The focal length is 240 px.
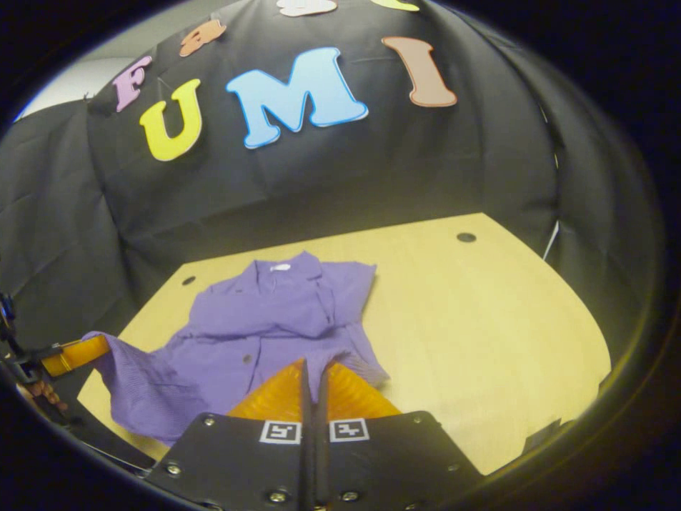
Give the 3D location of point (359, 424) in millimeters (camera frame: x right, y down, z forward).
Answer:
(10, 72, 65)

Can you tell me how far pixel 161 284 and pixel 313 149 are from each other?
0.96m

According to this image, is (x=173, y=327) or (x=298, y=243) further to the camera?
(x=298, y=243)

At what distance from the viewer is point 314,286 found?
421mm

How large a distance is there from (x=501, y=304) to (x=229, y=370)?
17.73 inches

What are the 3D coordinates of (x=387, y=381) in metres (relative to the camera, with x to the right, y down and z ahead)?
(0.065, 0.179, 0.248)

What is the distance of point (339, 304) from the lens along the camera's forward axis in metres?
0.36

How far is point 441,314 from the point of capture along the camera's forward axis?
0.33 m

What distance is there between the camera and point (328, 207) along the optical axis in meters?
0.64

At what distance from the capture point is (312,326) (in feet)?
1.07

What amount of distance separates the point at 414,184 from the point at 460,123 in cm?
26.5

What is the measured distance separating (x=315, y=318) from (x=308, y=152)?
1.534 ft

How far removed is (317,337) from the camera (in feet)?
1.05

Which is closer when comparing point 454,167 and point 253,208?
point 454,167

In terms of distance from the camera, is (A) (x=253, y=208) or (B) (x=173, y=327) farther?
(A) (x=253, y=208)

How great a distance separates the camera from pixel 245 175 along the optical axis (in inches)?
22.98

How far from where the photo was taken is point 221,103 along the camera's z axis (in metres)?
0.46

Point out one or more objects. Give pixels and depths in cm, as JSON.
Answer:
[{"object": "garment", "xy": [268, 320], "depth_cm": 33.9}]
